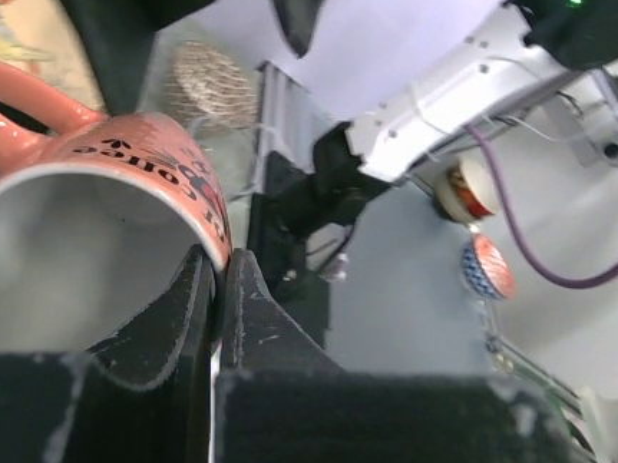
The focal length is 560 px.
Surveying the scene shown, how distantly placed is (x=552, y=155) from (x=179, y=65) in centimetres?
80.0

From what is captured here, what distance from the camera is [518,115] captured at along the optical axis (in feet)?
2.908

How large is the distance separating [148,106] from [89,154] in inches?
19.73

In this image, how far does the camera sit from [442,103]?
0.509 metres

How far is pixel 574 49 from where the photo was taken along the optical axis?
435mm

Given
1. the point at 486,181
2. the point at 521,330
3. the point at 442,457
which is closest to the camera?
the point at 442,457

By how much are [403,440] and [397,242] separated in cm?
86.1

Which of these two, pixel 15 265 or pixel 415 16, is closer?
pixel 15 265

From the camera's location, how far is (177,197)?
124 millimetres

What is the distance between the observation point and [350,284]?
73.0cm

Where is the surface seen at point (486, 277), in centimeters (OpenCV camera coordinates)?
(28.5, 7.2, 94.8)

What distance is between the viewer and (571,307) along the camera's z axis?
4.871 feet

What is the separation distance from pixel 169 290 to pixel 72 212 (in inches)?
3.05

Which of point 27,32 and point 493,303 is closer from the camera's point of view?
point 27,32

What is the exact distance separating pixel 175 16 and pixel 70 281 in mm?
163

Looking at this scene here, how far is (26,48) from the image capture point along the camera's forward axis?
48.5 cm

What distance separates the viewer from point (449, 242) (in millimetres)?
1034

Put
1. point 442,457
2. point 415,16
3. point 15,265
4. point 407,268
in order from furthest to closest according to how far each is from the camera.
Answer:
point 407,268 > point 415,16 > point 15,265 > point 442,457

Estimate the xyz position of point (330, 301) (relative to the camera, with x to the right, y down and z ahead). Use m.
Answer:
(0.024, 0.082, 0.680)

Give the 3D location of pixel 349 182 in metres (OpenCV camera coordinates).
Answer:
(0.039, -0.050, 0.573)

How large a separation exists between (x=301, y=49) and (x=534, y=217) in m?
1.143

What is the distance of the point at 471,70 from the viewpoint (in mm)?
488

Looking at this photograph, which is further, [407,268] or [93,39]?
[407,268]
